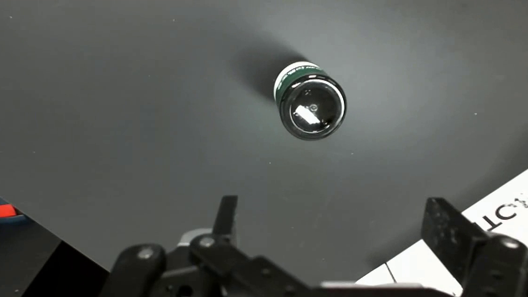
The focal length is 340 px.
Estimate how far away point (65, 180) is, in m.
0.459
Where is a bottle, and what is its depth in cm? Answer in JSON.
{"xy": [310, 97], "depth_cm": 31.4}
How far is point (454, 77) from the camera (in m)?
0.434
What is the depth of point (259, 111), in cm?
43.7
